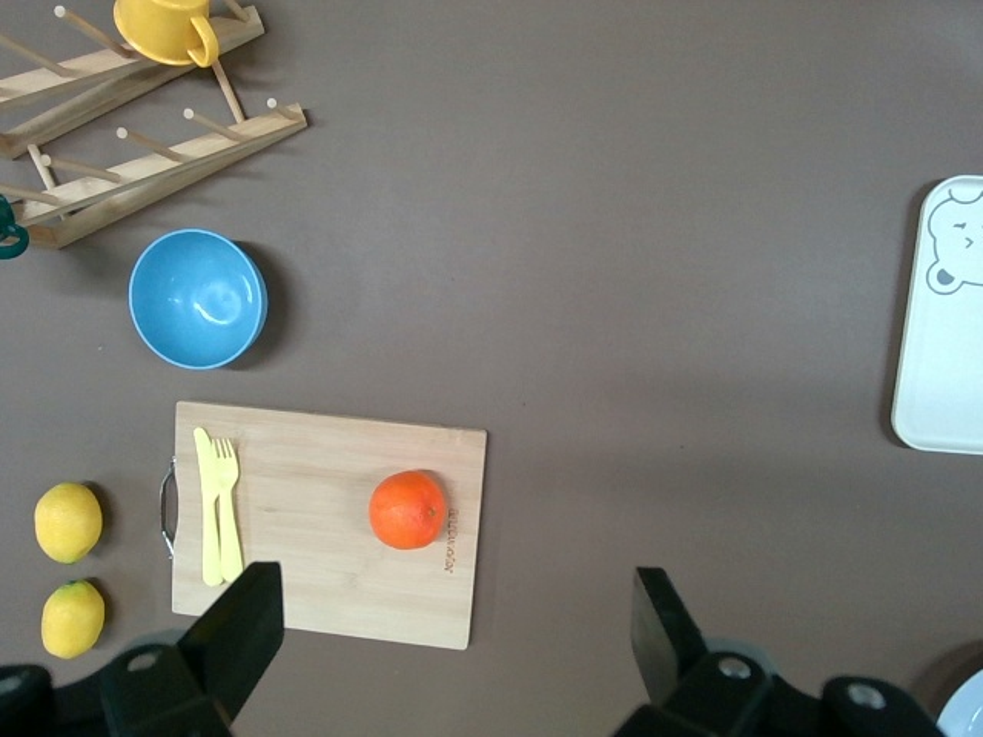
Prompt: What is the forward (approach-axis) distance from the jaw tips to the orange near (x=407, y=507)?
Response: 37.9 centimetres.

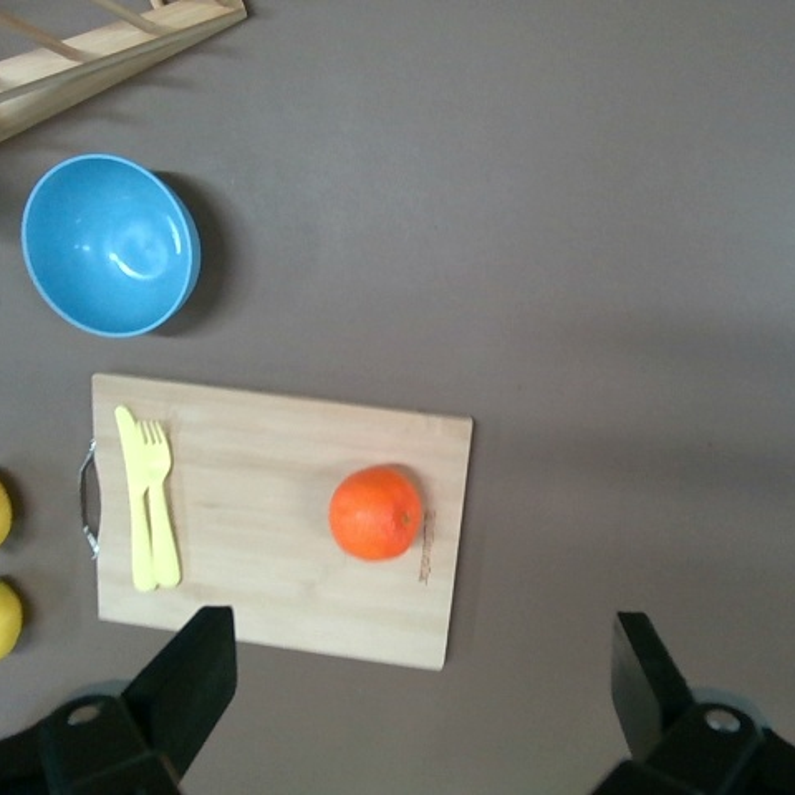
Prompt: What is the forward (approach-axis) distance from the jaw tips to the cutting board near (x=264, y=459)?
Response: 38.9 centimetres.

